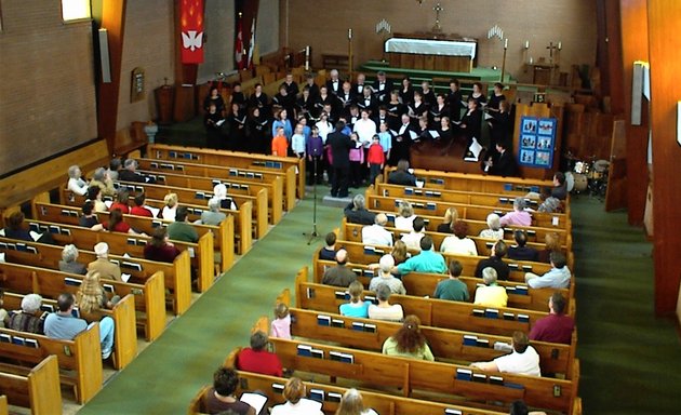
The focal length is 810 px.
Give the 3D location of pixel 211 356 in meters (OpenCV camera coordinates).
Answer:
(-1.38, 1.59, 8.62)

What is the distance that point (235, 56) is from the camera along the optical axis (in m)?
21.3

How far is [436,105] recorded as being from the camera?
15.6 metres

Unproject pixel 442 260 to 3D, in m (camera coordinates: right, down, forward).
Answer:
(1.16, 0.61, 9.17)

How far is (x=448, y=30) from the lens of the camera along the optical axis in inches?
920

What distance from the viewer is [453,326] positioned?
8.27m

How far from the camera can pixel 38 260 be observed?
31.7ft

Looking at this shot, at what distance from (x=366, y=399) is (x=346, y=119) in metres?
9.42

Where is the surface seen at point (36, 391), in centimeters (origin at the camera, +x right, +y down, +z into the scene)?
(-256, 155, 678)

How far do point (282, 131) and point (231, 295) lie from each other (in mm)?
4770

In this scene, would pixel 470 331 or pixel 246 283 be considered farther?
pixel 246 283

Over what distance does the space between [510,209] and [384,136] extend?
3.36 metres

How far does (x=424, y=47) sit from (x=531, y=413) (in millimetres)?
16990

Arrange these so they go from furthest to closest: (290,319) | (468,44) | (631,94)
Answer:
(468,44)
(631,94)
(290,319)

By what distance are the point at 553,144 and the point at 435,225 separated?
15.8ft

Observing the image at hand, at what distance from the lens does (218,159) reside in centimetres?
1423

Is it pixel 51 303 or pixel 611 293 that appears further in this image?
pixel 611 293

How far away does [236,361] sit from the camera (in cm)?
699

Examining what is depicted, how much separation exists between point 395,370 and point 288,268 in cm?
407

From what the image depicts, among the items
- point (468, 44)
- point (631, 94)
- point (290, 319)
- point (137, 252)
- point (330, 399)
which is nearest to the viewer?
point (330, 399)

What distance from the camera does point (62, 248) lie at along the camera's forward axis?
9539mm

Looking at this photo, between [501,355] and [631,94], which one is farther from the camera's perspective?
[631,94]

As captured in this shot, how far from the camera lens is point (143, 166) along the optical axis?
1373 cm
